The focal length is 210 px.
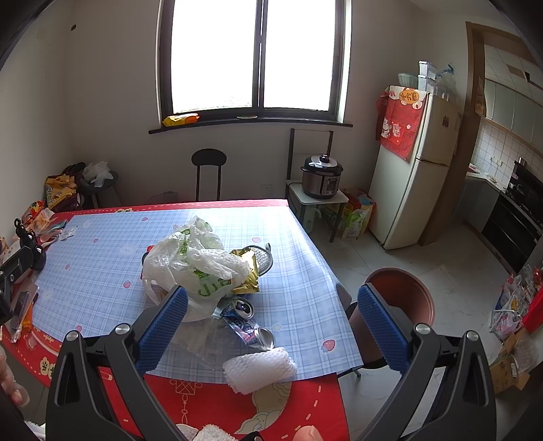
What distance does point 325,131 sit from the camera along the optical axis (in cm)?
152.1

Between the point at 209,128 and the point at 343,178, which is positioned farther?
the point at 343,178

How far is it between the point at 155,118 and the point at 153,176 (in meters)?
0.451

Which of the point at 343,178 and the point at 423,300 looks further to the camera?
the point at 343,178

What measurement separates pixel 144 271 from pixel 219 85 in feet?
4.803

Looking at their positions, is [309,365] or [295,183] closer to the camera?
[309,365]

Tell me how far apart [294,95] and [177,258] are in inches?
63.17

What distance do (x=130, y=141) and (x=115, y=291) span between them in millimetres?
1243

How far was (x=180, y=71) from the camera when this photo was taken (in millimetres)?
1096

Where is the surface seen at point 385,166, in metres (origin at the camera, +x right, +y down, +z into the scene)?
(0.965, -0.495, 1.523)

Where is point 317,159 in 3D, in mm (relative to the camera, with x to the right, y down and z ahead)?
(328, -462, 1384)

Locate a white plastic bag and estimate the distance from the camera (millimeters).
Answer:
(189, 261), 347 millimeters

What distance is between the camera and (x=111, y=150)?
1.157 m

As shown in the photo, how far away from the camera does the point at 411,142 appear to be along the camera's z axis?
1.161 m

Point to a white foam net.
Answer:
(259, 369)

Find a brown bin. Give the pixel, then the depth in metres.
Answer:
[404, 291], 0.565 metres

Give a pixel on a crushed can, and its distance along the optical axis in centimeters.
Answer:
(245, 325), 36.5 centimeters

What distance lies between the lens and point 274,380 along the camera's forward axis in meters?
0.287

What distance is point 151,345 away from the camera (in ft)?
0.226

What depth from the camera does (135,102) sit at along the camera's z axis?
1.038 m

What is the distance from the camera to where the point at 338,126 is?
151.7 centimetres
